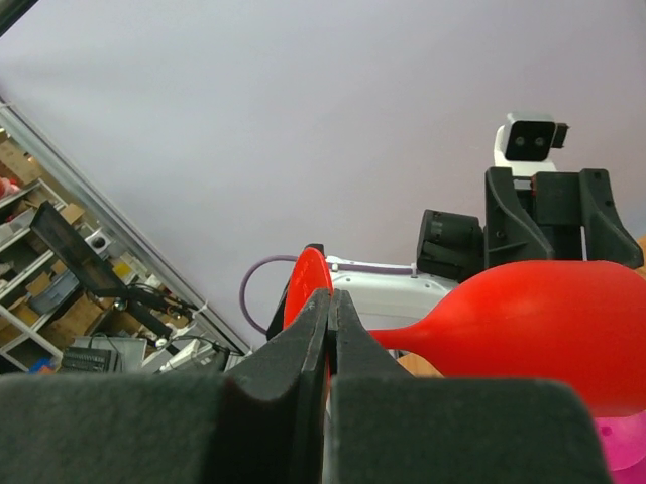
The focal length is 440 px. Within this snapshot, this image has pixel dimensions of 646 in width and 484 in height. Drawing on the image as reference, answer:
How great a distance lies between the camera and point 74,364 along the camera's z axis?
0.982 meters

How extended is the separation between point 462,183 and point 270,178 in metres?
0.374

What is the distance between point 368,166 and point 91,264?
1.754 ft

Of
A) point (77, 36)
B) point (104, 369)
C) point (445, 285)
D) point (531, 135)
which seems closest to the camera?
point (531, 135)

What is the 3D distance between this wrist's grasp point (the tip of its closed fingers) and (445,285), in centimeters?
36.5

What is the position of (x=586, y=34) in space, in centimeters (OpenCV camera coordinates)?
(44.5, -35.0, 69.5)

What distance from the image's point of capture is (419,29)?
70.8 centimetres

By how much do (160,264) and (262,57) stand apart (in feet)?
1.551

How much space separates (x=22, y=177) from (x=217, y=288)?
4492 millimetres

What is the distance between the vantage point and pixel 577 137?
0.776m

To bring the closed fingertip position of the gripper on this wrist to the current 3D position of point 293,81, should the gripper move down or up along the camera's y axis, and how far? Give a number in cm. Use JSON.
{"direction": "up", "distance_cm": 29.9}

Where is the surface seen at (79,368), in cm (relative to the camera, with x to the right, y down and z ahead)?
(-52.1, 27.2, 96.0)

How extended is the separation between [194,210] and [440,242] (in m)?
0.576

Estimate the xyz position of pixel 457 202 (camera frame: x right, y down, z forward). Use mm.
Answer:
(269, -79, 848)

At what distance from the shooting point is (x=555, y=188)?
375 millimetres

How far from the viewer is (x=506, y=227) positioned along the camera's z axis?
0.360m

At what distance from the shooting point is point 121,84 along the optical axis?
2.550 ft

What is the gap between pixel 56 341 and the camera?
13.614ft

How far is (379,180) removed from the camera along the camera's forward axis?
32.91 inches

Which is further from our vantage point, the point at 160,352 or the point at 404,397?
the point at 160,352

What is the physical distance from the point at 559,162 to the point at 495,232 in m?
0.546

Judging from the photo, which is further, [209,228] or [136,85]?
[209,228]

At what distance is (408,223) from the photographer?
874 millimetres

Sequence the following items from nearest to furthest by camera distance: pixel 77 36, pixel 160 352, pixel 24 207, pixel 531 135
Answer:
pixel 531 135 → pixel 77 36 → pixel 160 352 → pixel 24 207

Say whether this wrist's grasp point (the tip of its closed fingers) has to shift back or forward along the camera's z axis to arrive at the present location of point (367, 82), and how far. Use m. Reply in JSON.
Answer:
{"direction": "forward", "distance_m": 0.603}

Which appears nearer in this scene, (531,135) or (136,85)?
(531,135)

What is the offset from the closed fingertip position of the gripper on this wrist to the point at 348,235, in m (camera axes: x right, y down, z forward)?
(0.051, -0.032, 0.744)
